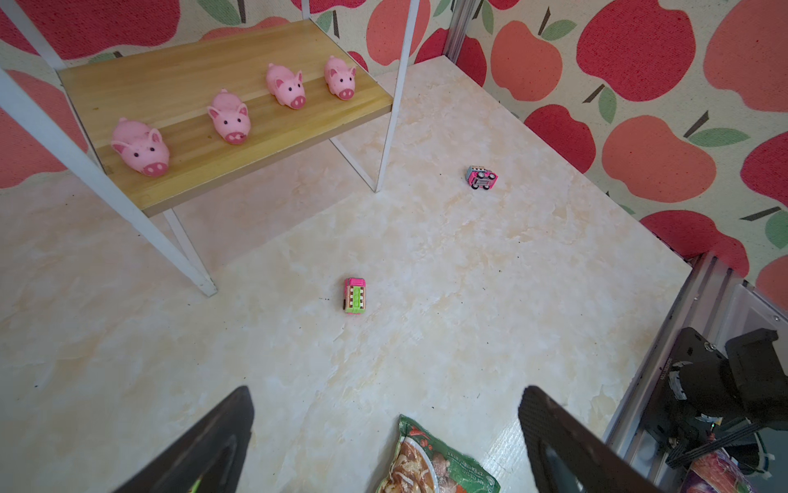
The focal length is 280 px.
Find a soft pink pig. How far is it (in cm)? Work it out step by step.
Pixel: (138, 142)
Endpoints: (131, 168), (150, 128)
Apparent size = sqrt((150 - 131)^2 + (168 - 128)^2) = 44 px
Real size: about 3.5 cm
Depth = focal length * real size / apparent size = 280 * 3.5 / 44 = 22.3 cm
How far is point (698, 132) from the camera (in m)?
0.489
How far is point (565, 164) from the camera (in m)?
0.607
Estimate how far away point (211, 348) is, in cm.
32.7
